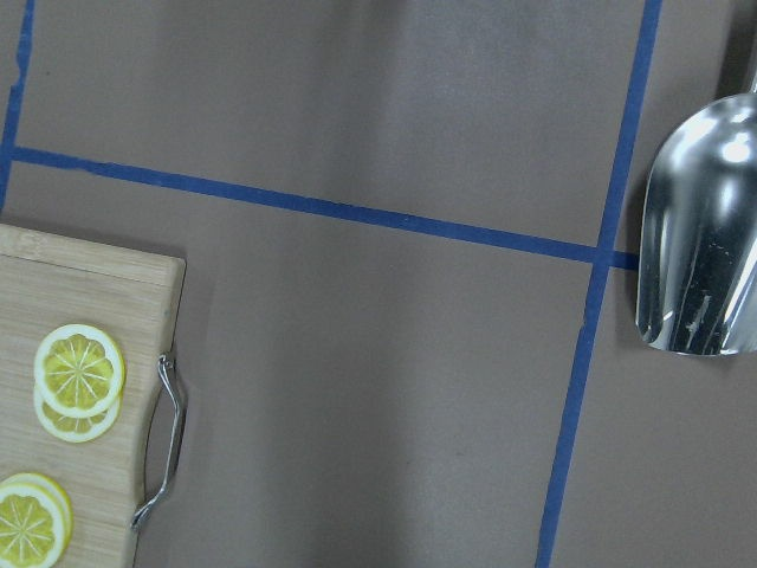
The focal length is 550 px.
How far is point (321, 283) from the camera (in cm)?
35.5
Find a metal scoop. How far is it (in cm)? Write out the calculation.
Pixel: (700, 236)
Opposite edges: (696, 113), (696, 354)
Span in pixels = 354 − 113 = 241 px
Physical span ≈ 13.9 cm
Depth = focal length × physical span ÷ span in pixels = 550 × 13.9 ÷ 241 = 31.7 cm
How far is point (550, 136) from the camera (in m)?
0.341
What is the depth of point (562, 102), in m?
0.340
